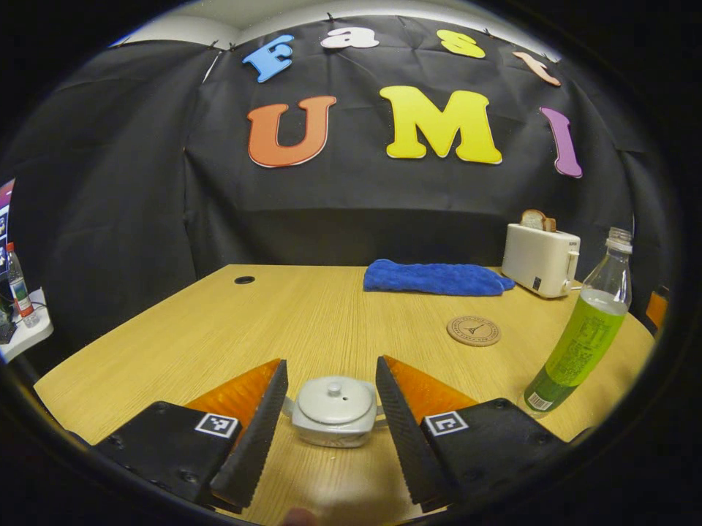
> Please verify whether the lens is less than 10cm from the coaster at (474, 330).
no
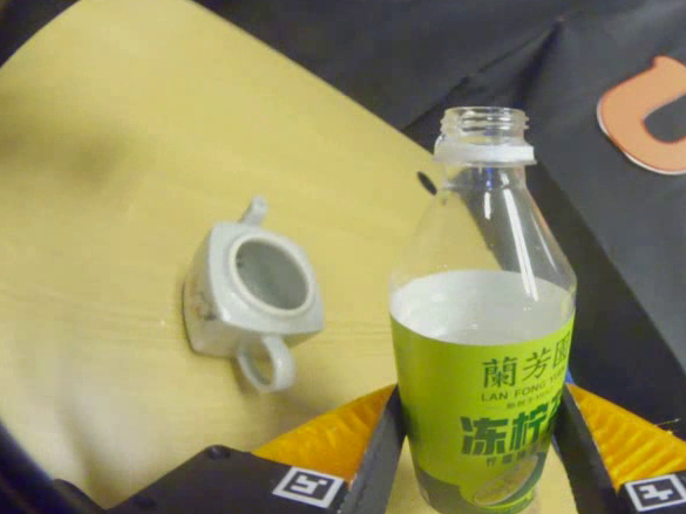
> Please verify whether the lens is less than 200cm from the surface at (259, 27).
yes
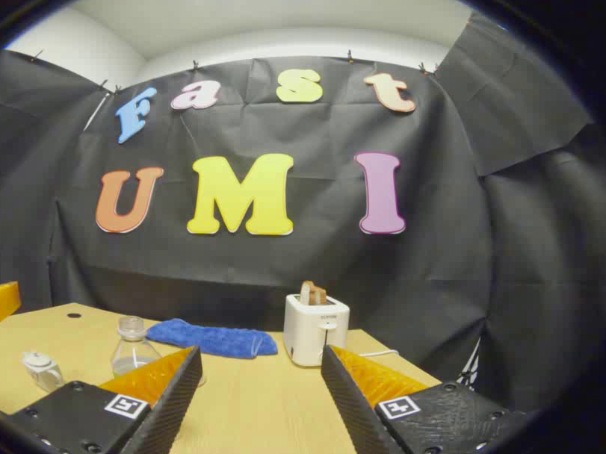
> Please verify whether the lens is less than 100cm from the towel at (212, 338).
yes
